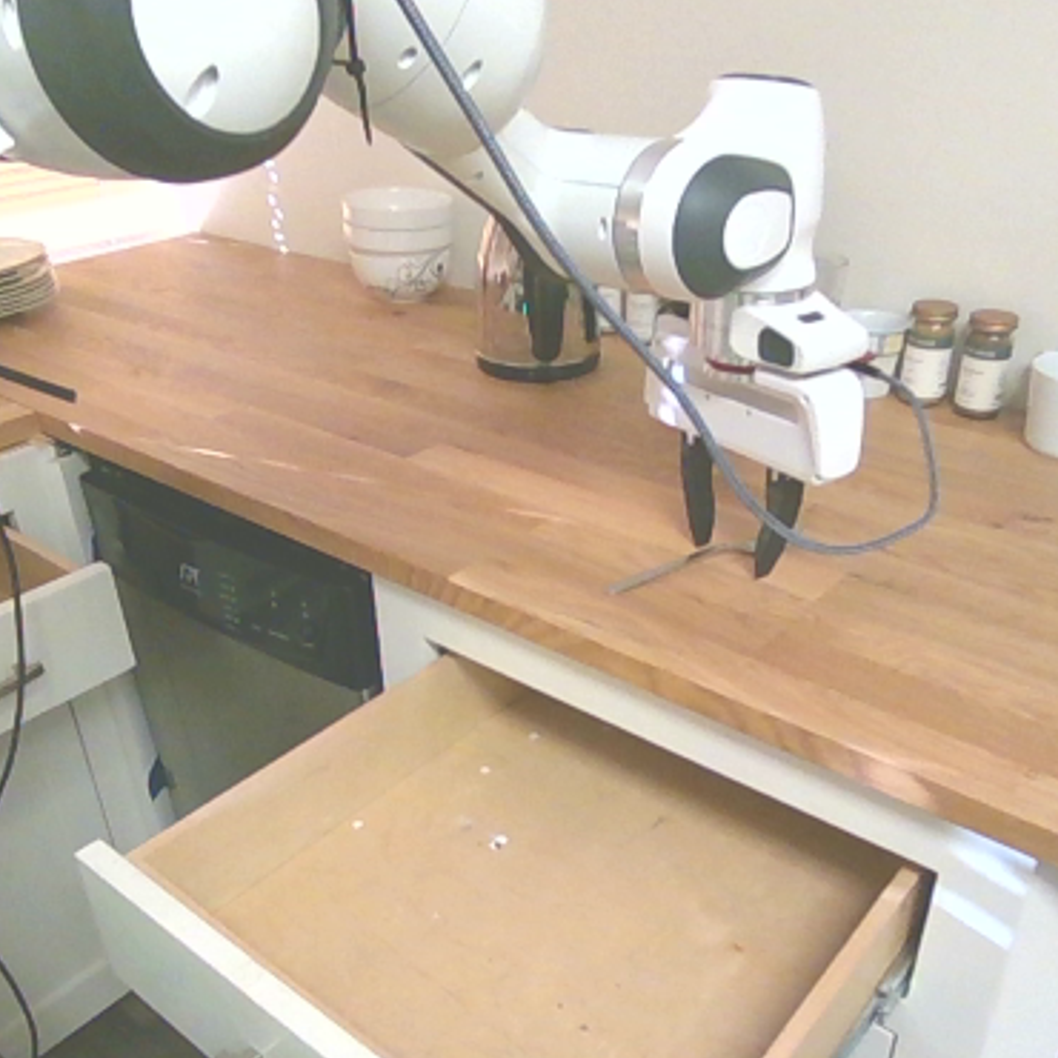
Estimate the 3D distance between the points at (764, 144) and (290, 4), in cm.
41.0
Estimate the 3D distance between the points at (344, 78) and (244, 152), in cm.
13.6
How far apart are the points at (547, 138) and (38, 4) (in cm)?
42.3
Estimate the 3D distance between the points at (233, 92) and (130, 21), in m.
0.036
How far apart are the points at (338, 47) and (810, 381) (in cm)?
43.4
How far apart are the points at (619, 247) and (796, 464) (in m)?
0.200
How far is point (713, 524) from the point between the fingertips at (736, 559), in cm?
4.0
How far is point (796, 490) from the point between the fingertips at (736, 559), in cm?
9.7
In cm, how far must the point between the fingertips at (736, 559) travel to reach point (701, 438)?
10.0
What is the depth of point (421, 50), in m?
0.475
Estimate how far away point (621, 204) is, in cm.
67.8
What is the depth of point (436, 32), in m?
0.471
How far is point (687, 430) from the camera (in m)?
0.883
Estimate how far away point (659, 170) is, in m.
0.666
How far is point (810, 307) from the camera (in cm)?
76.6
